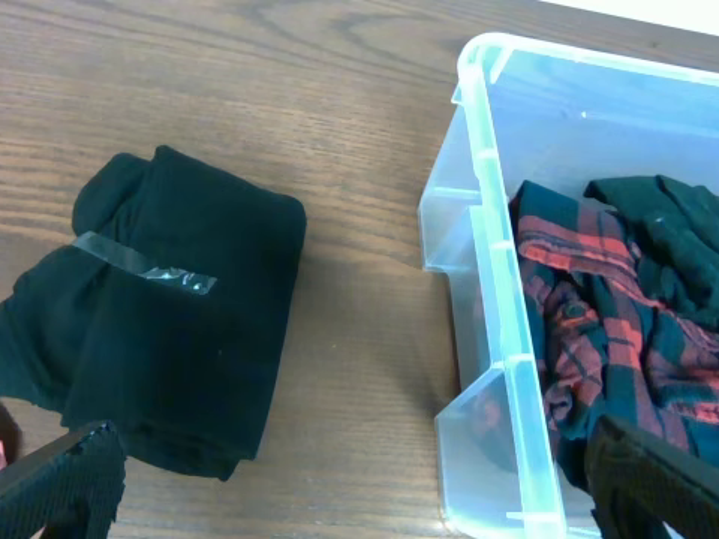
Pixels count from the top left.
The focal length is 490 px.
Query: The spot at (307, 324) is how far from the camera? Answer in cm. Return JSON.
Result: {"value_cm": 32.1}
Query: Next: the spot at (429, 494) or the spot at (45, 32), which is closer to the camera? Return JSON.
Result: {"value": "spot at (429, 494)"}
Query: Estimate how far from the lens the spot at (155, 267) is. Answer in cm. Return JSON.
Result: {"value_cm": 26.5}
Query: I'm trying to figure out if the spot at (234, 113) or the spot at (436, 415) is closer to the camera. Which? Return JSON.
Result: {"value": "spot at (436, 415)"}
